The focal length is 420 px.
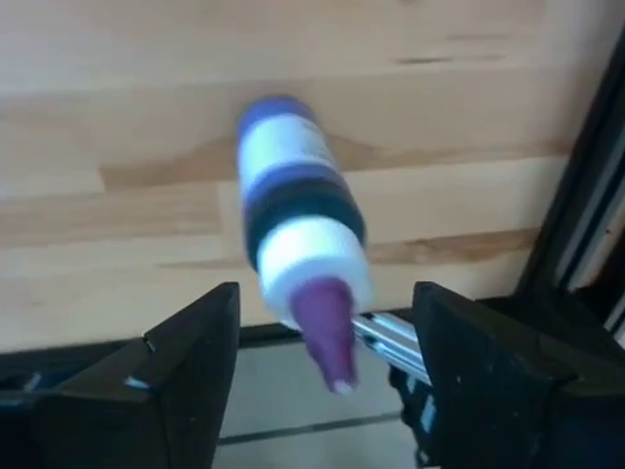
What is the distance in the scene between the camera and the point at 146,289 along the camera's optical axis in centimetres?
21.9

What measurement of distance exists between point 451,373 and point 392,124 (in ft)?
0.413

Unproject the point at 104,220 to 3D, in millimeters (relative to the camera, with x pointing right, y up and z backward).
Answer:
(-95, 6, -190)

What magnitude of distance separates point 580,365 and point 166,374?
0.062m

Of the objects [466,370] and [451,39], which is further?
[451,39]

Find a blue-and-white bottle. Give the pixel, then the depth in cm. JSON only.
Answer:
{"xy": [297, 253], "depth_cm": 9.9}

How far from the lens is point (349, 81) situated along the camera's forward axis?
17.2 cm

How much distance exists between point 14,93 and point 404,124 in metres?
0.155

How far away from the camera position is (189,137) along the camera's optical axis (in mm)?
174

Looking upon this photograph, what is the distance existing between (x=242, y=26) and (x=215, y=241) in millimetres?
99

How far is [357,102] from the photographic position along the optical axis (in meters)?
0.178

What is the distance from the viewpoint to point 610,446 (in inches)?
1.98

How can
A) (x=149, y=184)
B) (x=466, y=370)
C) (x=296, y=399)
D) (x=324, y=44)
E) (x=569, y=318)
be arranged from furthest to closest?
(x=296, y=399) > (x=569, y=318) > (x=149, y=184) > (x=324, y=44) > (x=466, y=370)

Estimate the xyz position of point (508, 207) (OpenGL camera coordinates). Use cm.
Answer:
(10.4, 1.4, -22.8)

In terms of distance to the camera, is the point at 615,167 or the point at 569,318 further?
the point at 569,318

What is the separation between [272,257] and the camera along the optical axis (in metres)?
0.104

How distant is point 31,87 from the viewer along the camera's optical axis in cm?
15.1

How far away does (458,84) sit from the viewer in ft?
0.594
